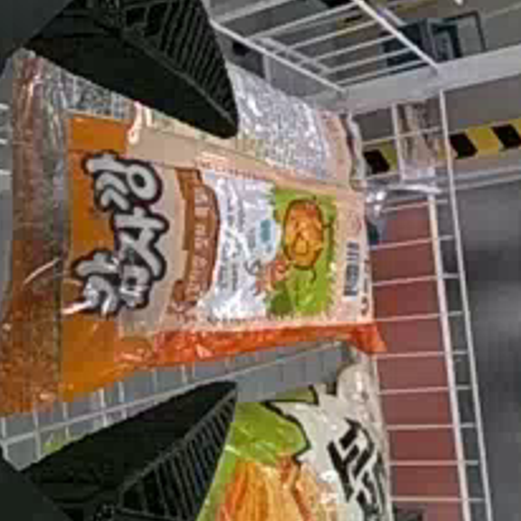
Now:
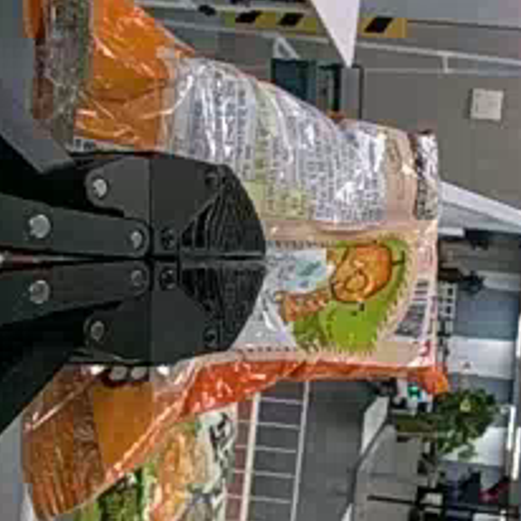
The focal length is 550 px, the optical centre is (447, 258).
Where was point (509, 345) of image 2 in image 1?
out of view
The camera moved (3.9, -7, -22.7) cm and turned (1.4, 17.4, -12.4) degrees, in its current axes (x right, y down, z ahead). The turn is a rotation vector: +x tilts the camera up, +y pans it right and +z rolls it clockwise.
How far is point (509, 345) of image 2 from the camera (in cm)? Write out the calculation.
Same point in image 1: out of view, so can't triangulate
Depth by eye ≈ 995.9 cm
